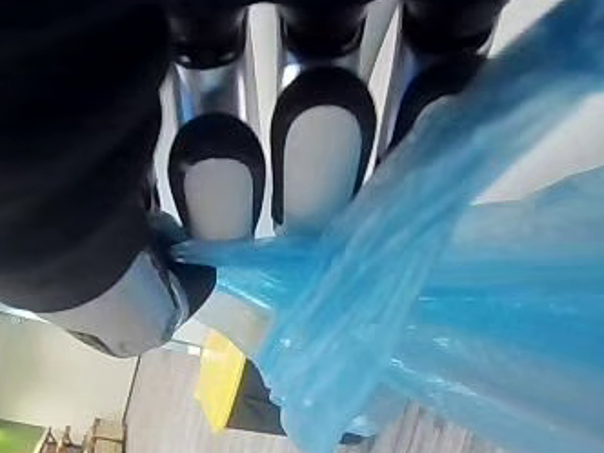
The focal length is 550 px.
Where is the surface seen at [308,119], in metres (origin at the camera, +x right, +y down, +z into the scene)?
(0.000, -0.018, 0.099)

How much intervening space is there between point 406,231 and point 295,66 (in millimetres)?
34

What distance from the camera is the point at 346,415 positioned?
10.2 cm

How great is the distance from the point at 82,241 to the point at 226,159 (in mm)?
36

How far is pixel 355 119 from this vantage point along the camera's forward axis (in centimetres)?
10.1

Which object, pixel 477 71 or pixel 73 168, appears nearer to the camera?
pixel 73 168

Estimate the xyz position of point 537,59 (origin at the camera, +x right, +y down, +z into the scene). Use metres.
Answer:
(0.034, -0.024, 0.096)

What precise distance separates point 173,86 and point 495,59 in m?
0.055

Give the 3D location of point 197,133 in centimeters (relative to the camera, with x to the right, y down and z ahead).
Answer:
(-1.8, -1.6, 9.7)

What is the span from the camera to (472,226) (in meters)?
0.153

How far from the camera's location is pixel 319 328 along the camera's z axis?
0.341 ft

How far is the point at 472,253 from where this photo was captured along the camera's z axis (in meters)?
0.149

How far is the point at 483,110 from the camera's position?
0.098 meters

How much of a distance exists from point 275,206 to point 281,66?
2.5 centimetres

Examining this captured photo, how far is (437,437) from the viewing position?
115.7cm

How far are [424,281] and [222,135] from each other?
44 millimetres

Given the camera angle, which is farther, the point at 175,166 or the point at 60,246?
the point at 175,166

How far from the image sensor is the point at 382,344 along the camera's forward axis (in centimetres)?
10.1

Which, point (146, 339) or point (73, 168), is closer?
point (73, 168)

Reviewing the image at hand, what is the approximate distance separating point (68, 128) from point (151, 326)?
5.5 cm

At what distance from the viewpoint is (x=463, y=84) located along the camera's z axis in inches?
4.04
